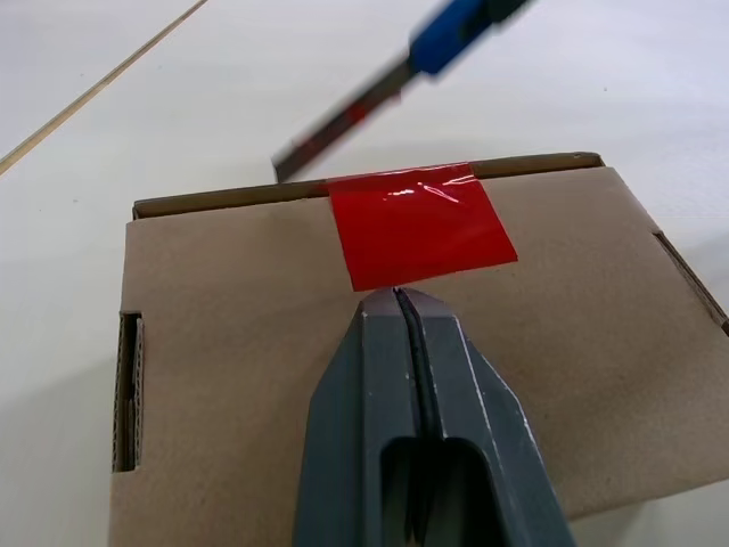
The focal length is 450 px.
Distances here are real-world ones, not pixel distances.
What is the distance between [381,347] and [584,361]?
60 mm

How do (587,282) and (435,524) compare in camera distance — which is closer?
(435,524)

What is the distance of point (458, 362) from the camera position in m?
0.067

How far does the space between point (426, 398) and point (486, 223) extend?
75mm

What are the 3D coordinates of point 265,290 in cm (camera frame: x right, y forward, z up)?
(-2.3, 10.5, -0.3)

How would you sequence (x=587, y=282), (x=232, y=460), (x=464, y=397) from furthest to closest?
1. (x=587, y=282)
2. (x=232, y=460)
3. (x=464, y=397)

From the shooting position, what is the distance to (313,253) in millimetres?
113

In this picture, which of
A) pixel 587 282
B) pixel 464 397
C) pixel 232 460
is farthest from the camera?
pixel 587 282

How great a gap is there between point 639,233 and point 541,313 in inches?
1.86

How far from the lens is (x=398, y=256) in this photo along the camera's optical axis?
116 mm

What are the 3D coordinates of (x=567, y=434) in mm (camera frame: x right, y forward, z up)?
(42, 93, -33)

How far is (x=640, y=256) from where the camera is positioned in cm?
12.4

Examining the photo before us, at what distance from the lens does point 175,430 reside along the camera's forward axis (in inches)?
3.42

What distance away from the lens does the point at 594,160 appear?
0.152 metres

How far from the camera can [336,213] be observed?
0.402 feet

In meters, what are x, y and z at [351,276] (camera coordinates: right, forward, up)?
(-0.003, 0.111, 0.000)

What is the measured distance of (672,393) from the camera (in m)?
0.100

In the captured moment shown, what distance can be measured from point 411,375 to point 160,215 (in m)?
0.090

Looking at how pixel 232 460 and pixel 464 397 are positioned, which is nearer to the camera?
pixel 464 397

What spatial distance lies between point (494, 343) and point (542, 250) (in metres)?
0.033

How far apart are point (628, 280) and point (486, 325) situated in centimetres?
4.3

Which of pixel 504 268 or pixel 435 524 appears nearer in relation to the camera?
pixel 435 524

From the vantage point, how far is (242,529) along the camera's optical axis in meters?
0.077
